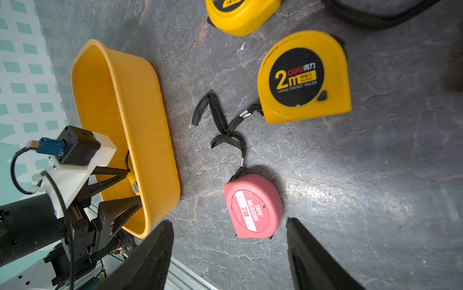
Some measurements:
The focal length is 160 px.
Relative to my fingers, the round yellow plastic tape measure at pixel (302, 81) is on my right.
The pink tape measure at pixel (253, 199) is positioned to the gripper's right.
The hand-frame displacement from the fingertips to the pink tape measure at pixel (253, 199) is 2.4 centimetres right, 3.2 centimetres down and 5.5 centimetres forward.
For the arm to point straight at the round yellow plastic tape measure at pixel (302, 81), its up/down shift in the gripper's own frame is 7.2 centimetres up.
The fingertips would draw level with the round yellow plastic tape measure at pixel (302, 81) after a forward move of 5.1 centimetres.
